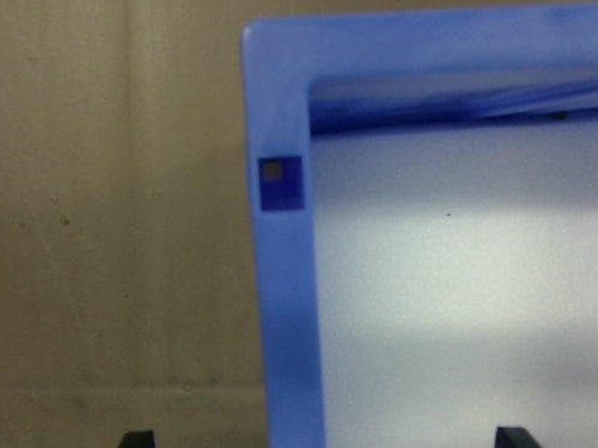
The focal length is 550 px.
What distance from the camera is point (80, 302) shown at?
0.781 ft

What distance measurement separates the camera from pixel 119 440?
0.247 metres

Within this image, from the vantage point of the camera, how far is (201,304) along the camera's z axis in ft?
0.792

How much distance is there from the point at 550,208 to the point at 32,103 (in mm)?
222

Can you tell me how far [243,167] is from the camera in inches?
9.31

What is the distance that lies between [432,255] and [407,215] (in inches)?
0.81

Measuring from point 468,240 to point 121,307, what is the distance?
0.153m

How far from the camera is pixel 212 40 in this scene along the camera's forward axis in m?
0.228

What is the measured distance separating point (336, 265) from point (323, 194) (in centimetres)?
3.1

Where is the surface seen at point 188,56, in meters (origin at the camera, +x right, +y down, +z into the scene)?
(-0.045, -0.069, 0.228)

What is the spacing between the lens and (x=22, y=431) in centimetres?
24.4

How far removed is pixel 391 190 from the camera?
235mm

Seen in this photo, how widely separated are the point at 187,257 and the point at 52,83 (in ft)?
0.297

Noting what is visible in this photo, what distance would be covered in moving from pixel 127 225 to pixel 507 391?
0.602ft

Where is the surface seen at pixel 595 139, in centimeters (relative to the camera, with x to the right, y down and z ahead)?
(12.4, -3.6, 23.7)

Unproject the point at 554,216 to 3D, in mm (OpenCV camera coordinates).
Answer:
(109, -3, 239)

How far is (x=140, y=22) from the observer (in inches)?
8.86

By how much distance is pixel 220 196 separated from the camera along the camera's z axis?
236mm
